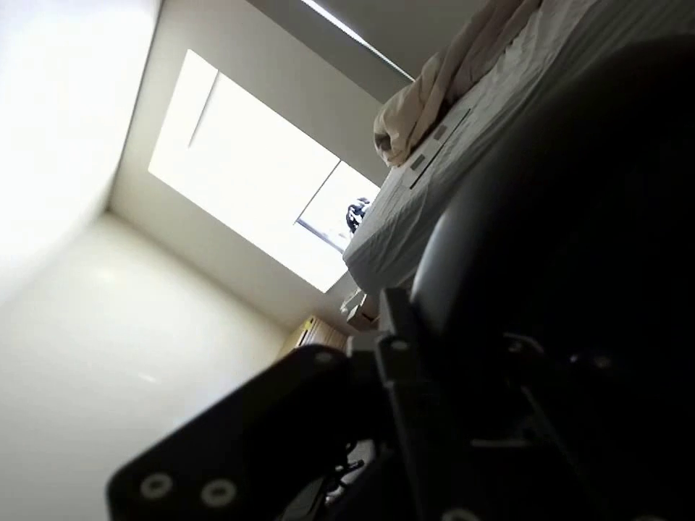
Tell me the distance between the spot at (205,305) and the spot at (6,473). (in metres)
~1.94m
The spot at (45,86) is less than 2.1m from camera, true? (Y/N)
N
Looking at this photo, what's the depth of the spot at (24,229)? (in metres)
~3.41m
What distance is the spot at (284,80) from the camera at? (in metres)
~3.37m
